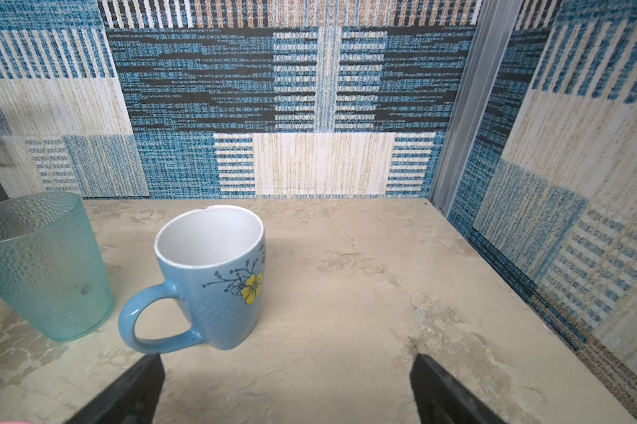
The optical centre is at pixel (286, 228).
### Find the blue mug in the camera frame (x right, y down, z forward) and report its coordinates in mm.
(-73, 15, 248)

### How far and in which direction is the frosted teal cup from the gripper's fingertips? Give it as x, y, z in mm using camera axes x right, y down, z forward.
(-189, -39, 91)

